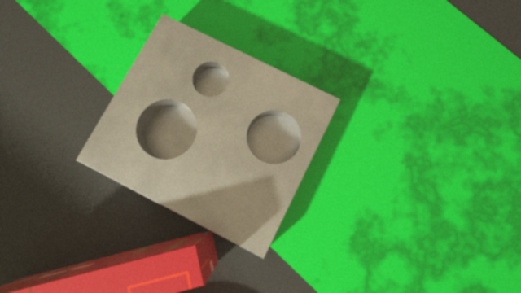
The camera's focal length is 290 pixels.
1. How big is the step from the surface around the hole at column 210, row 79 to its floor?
Roughly 15 mm
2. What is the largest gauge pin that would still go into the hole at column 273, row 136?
Roughly 48 mm
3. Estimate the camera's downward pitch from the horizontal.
Roughly 82°
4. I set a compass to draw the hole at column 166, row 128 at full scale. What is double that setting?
Roughly 54 mm
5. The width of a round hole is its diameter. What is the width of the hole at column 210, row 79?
Roughly 33 mm
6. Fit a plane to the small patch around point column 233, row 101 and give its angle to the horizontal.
Roughly 0°
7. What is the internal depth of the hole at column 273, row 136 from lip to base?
Roughly 19 mm
